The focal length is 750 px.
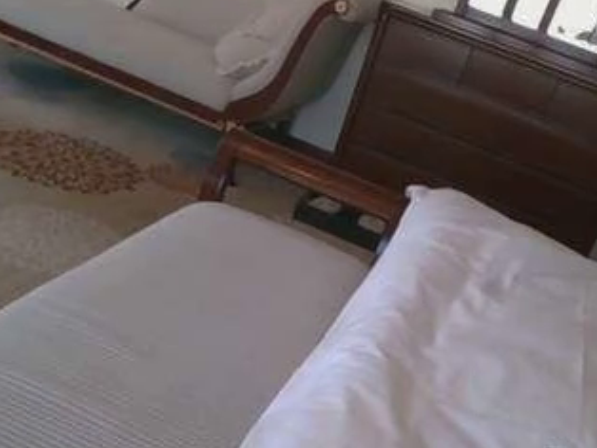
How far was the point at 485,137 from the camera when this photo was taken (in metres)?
3.099

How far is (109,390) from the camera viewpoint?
991mm

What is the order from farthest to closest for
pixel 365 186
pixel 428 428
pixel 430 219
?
pixel 365 186
pixel 430 219
pixel 428 428

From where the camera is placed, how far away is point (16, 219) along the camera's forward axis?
7.720ft

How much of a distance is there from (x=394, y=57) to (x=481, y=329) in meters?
2.200

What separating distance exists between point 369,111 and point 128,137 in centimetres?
104.2

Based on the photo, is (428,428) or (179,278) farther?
(179,278)

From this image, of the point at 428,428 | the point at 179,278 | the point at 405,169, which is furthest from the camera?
the point at 405,169

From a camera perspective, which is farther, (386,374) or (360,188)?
(360,188)

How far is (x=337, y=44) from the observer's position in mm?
3238

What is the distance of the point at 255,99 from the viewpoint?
10.055ft

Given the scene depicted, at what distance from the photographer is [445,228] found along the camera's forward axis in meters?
1.478

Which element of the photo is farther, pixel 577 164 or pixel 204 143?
pixel 204 143

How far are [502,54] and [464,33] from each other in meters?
0.172

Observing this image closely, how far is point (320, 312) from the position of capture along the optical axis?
4.554ft

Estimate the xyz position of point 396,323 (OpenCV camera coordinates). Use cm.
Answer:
(14.0, 14.3, 105.6)

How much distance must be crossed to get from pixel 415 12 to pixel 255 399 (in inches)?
92.19

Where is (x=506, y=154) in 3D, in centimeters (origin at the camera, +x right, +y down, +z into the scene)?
(85.8, -28.3, 308.9)

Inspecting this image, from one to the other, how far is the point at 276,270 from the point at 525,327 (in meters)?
0.538

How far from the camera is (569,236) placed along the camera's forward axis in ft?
10.122

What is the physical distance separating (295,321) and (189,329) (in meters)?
0.214

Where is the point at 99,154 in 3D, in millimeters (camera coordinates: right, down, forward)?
(-781, -269, 3036)

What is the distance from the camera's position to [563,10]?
3.290 metres
